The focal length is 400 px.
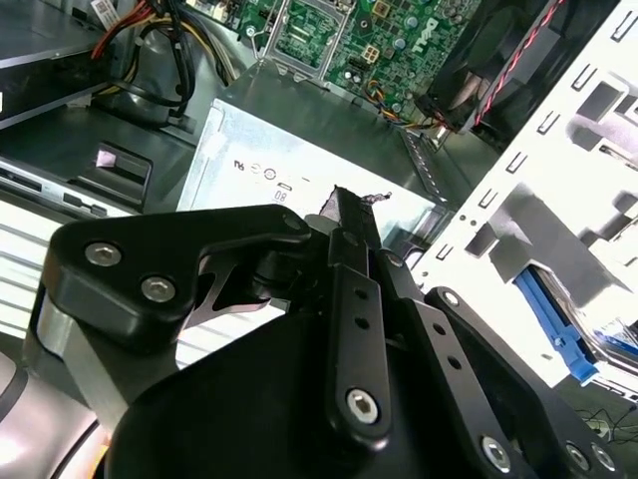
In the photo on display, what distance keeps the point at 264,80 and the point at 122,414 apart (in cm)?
24.2

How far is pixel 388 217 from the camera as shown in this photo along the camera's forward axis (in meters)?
0.226

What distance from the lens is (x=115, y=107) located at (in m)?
0.339

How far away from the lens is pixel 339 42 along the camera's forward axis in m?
0.304

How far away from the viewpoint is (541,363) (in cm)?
51.3

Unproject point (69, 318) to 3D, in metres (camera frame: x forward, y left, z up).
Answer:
(0.072, 0.046, -0.015)

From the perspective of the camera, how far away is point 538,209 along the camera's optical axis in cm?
37.1

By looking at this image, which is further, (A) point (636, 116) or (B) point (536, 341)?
(B) point (536, 341)

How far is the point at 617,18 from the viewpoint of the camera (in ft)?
0.518

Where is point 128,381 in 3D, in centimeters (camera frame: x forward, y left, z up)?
(6.6, 3.2, -2.4)

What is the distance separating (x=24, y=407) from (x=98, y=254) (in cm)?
42.6

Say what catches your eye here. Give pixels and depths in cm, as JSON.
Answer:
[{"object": "disk", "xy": [553, 320], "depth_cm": 32.8}]

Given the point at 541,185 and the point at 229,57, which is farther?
the point at 541,185

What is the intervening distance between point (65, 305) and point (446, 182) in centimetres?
23.5

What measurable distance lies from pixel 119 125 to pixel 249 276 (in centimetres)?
29.4

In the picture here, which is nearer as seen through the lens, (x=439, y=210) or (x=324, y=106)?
(x=439, y=210)

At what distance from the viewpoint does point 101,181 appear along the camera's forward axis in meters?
0.222

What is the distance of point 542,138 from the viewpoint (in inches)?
7.24
